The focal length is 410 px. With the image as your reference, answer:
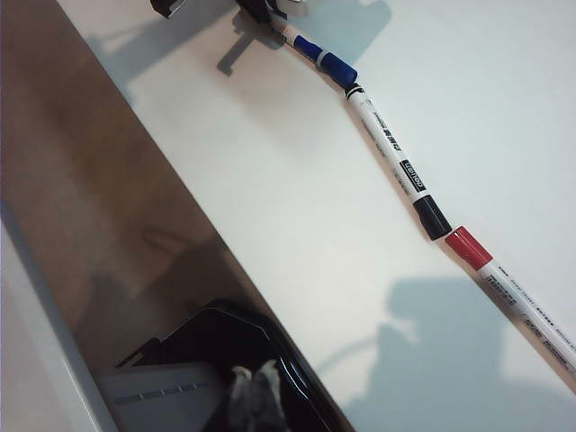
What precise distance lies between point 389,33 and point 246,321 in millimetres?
802

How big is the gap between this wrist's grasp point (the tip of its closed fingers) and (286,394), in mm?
936

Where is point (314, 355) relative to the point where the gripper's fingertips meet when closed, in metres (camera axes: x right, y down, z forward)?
(0.025, 0.071, 0.219)

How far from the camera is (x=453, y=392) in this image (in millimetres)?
288

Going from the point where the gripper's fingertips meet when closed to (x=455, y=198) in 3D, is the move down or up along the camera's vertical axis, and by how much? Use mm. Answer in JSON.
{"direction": "up", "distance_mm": 50}

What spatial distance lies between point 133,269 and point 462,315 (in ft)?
3.861

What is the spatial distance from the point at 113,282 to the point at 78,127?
1.924ft

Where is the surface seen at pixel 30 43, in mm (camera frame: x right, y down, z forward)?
(-1039, -676, 1617)

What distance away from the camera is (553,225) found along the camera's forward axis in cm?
29.5

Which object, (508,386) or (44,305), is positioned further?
(44,305)

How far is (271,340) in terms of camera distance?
3.265 ft

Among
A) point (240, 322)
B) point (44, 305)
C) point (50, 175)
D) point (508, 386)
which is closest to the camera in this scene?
point (508, 386)

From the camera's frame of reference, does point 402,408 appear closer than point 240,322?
Yes

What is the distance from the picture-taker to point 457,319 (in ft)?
0.973

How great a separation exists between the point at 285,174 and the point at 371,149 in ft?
0.246

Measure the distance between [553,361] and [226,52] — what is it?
1.211 feet

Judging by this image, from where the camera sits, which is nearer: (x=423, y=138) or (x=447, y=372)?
(x=447, y=372)

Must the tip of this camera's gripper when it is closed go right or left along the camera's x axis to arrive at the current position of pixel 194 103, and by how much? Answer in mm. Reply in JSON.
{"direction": "left", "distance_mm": 85}

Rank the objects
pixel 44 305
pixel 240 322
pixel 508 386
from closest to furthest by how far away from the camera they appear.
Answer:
1. pixel 508 386
2. pixel 44 305
3. pixel 240 322

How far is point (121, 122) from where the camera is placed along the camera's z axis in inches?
56.18

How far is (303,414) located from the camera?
93.5 centimetres

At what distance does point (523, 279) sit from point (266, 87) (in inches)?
10.31

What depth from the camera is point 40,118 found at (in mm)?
1519

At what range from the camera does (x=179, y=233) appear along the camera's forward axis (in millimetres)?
1280

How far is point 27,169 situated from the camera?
1.484 metres

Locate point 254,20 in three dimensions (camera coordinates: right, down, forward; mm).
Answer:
(-37, -187, 395)

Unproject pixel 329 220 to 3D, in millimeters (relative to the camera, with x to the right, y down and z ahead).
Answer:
(30, 5, 335)
